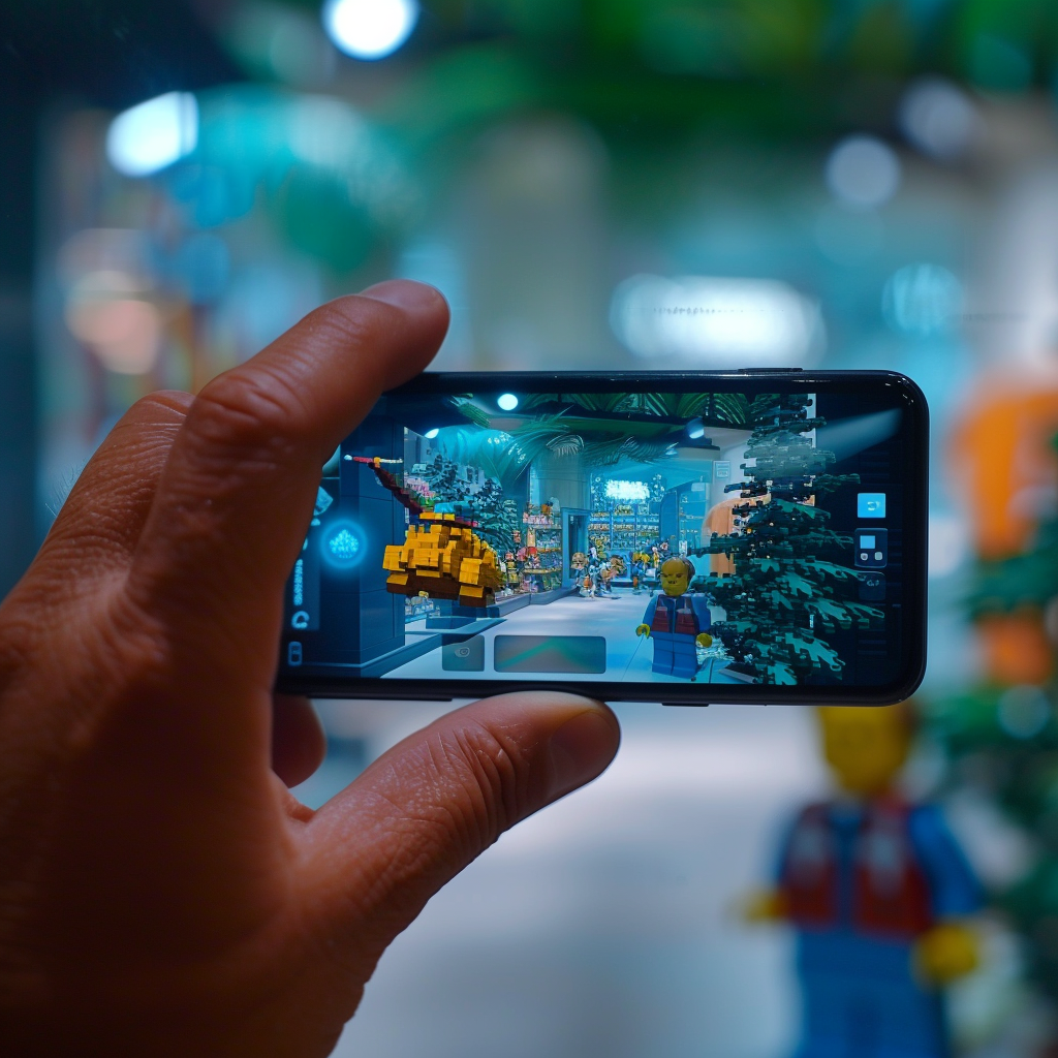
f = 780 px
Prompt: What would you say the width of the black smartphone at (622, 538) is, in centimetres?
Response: about 7.6 cm

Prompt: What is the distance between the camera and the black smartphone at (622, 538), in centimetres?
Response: about 19.0 cm

